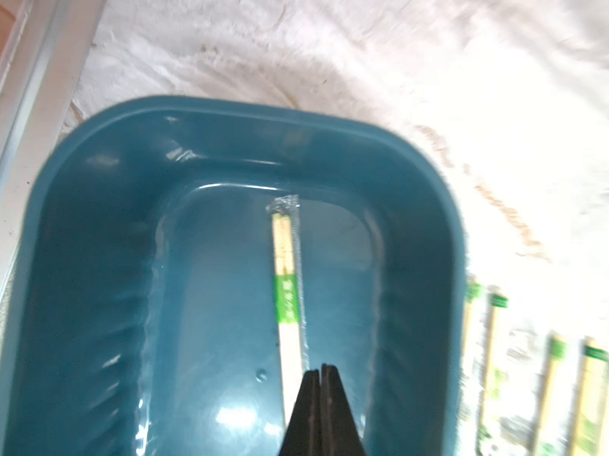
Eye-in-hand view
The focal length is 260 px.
**Question:** How far is it from the point at [24, 309] over to the point at [225, 181] in centimeters?
**Answer:** The distance is about 9.7 cm.

**Question:** I want the one farther from the camera, the point at [24, 309] or the point at [546, 167].
**Answer:** The point at [546, 167] is further away.

**Question:** The point at [152, 193] is further than the point at [66, 284] by how much in centimeters?
**Answer:** The point at [152, 193] is 3.3 cm farther back.

**Question:** distance camera the point at [164, 182]
Use centimeters.
**Answer:** About 15.0 cm.

**Question:** Which sits in front relative to the camera, the point at [91, 150] or the point at [225, 181]?
**Answer:** the point at [91, 150]

